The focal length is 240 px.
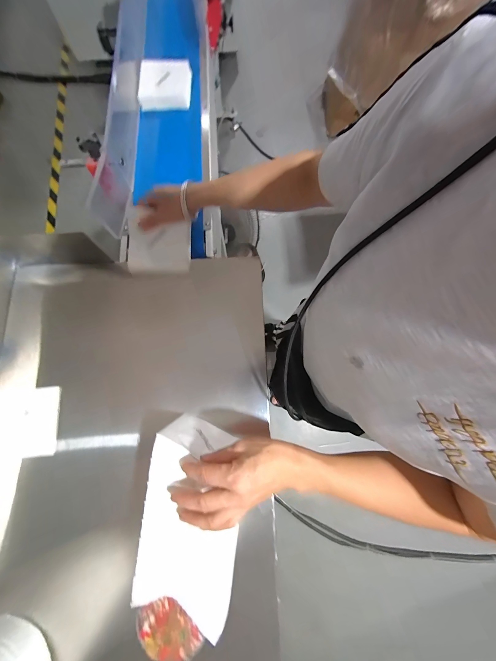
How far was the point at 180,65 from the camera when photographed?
0.62 meters

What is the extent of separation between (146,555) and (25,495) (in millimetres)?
681

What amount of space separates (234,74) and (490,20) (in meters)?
2.42

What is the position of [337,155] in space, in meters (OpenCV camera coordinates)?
(0.098, -0.191, 0.267)

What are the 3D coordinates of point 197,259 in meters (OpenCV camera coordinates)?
(-0.105, -0.148, 0.511)

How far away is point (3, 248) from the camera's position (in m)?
0.45

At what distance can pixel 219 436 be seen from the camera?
0.41 meters

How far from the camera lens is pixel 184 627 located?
0.29 m

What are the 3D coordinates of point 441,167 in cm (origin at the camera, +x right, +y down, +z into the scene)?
(12.7, -10.7, 16.0)

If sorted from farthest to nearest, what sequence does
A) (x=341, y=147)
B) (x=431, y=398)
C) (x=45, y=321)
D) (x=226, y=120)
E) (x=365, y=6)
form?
(x=226, y=120)
(x=365, y=6)
(x=45, y=321)
(x=341, y=147)
(x=431, y=398)

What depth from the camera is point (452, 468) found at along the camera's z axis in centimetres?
18.3

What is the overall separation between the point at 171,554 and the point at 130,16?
1.26 metres

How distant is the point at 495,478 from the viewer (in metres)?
0.16

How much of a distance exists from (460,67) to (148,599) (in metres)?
0.54

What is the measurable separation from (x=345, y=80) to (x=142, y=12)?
3.557 feet

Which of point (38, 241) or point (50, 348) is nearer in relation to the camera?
point (38, 241)

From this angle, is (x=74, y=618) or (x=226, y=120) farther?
(x=226, y=120)

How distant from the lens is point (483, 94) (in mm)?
141

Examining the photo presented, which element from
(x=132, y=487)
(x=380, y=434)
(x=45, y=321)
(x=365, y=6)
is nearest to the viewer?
(x=380, y=434)

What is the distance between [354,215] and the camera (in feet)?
0.70

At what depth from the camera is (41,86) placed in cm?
167.7

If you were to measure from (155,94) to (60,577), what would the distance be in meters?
1.08

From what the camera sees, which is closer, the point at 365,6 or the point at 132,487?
the point at 132,487
